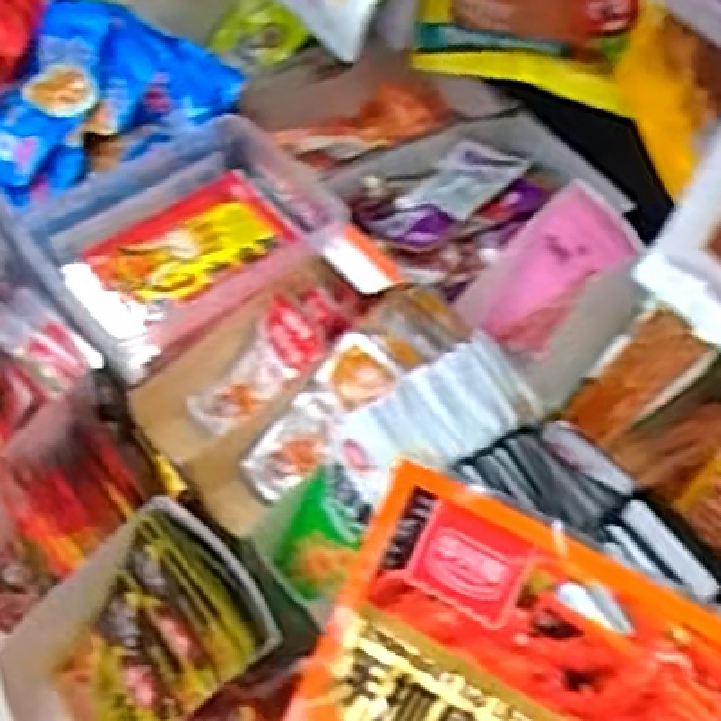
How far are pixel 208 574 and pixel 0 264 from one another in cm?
31.4

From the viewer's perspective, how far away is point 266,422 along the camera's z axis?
737mm

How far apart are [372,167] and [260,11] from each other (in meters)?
0.244

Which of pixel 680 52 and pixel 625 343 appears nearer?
pixel 680 52

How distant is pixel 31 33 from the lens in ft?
2.845

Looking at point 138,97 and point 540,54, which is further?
point 138,97

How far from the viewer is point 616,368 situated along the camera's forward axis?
2.385ft

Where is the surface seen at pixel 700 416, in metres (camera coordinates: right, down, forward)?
(0.206, 0.034, 0.680)

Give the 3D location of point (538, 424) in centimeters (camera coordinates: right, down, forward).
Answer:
(10.2, 3.7, 63.9)

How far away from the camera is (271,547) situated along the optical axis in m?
0.696

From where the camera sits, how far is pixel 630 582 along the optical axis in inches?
13.26

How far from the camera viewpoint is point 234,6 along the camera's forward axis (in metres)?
1.005

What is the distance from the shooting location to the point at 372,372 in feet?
2.397

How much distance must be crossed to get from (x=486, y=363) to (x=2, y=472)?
0.327 meters

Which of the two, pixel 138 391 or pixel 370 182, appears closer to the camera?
pixel 138 391

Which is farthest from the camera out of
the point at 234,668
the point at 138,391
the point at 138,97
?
the point at 138,97

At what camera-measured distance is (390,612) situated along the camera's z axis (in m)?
0.362

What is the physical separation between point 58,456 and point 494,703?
447 mm

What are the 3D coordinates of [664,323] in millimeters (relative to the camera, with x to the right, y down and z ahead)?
(194, -23, 718)

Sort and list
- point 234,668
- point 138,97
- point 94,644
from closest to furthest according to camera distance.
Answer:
point 234,668, point 94,644, point 138,97

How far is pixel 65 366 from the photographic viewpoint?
0.744 metres

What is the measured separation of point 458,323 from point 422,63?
0.630 ft

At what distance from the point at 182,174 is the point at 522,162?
0.263 metres
